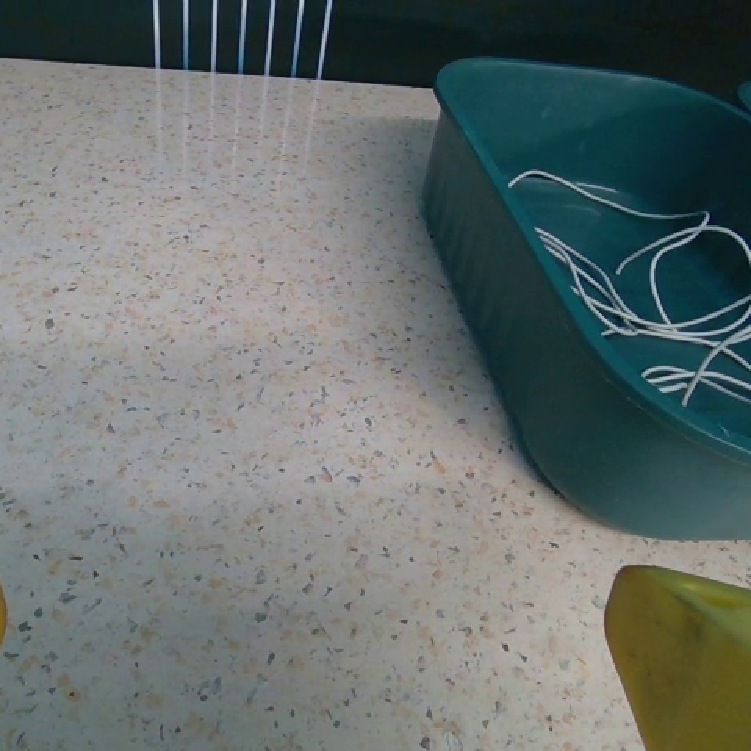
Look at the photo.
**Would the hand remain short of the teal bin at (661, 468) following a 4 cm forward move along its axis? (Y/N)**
Y

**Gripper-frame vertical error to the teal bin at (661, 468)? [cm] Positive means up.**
-2.5

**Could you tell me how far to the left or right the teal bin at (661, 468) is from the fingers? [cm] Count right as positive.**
9.8

